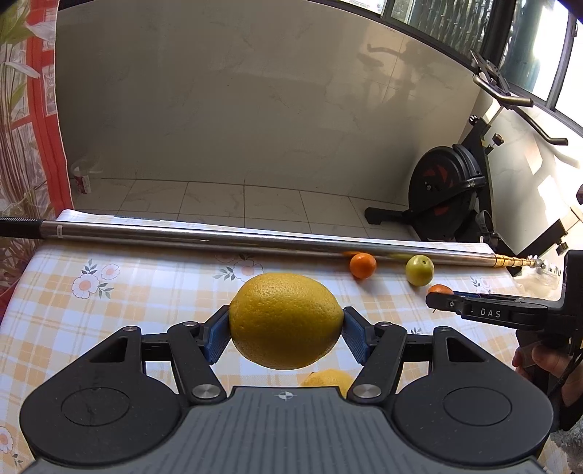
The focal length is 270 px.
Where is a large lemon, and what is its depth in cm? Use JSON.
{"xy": [286, 320], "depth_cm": 11.6}
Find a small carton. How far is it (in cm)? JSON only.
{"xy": [83, 180], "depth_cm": 104.0}
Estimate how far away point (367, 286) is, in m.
0.370
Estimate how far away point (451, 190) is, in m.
1.057
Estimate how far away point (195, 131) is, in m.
1.151
